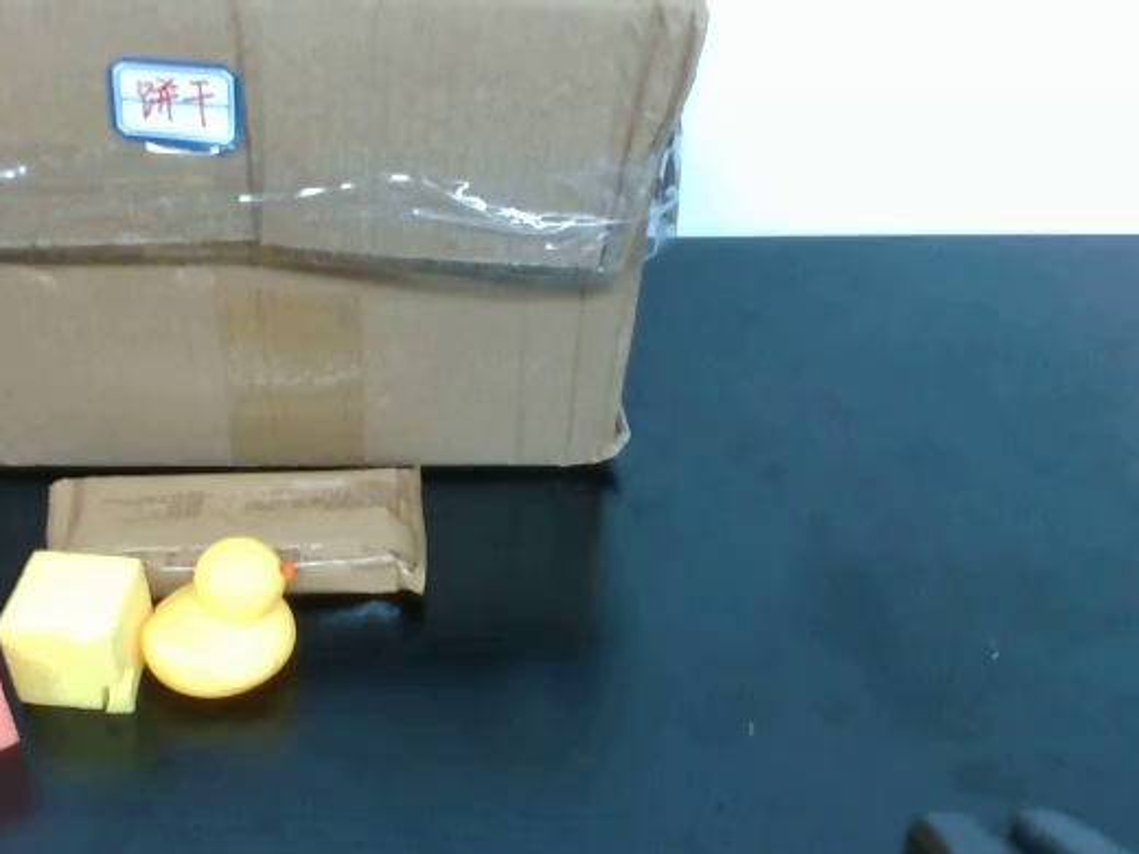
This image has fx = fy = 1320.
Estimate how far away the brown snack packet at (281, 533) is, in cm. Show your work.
Actual size ≈ 13.2 cm
Edge pixels: (49, 540), (423, 530)
Size in pixels = sqrt((423 - 49)^2 + (540 - 530)^2) = 374 px
Depth = focal length * actual size / size in pixels = 1320 * 13.2 / 374 = 46.6 cm
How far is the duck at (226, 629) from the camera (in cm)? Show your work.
Actual size ≈ 5.5 cm
Edge pixels: (175, 688), (286, 561)
Size in pixels = sqrt((286 - 175)^2 + (688 - 561)^2) = 169 px
Depth = focal length * actual size / size in pixels = 1320 * 5.5 / 169 = 43.0 cm
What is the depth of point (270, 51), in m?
0.397
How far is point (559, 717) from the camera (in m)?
0.435
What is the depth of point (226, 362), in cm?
48.2
